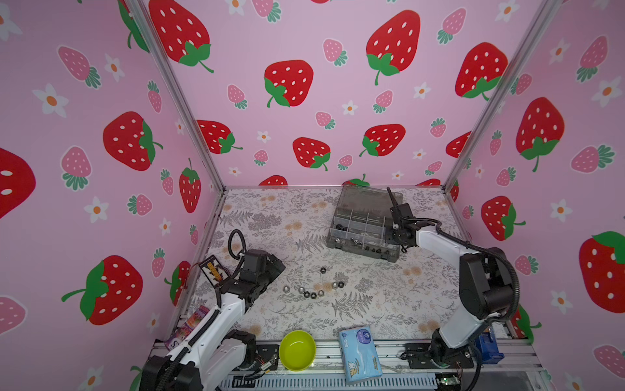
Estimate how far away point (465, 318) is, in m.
0.554
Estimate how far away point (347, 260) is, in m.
0.973
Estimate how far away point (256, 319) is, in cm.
83.2
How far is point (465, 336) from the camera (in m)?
0.586
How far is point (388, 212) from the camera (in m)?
1.142
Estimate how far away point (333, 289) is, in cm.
89.7
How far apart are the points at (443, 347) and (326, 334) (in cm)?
35.6
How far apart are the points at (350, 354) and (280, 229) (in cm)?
57.1
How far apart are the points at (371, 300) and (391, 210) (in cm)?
34.1
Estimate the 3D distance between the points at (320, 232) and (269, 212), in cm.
26.8
